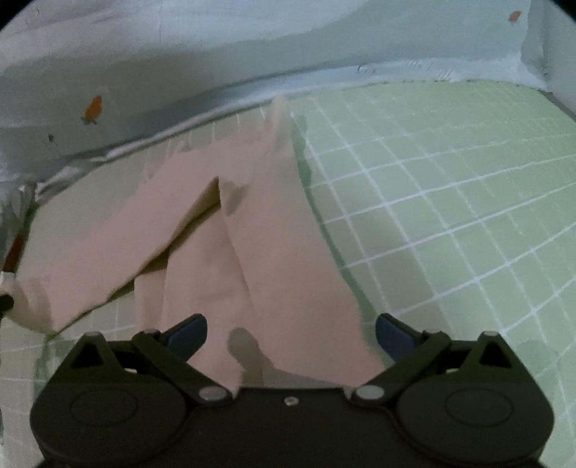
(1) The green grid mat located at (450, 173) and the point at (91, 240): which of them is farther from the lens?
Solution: The point at (91, 240).
